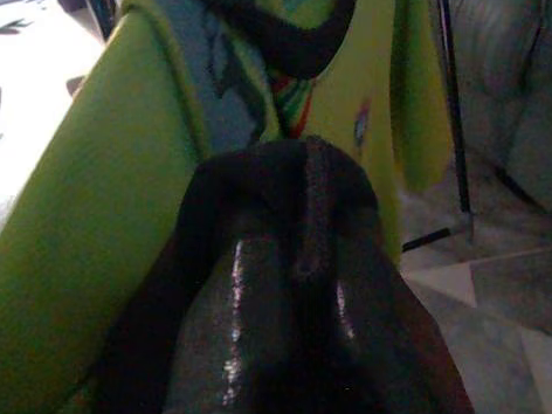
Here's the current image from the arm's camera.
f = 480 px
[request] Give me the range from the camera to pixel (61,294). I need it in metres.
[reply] 0.087 metres
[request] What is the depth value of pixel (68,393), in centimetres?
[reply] 8.7 centimetres
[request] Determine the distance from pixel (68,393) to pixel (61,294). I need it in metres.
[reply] 0.018 metres
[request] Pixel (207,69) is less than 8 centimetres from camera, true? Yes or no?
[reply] no
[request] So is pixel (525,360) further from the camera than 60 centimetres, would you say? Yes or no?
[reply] yes
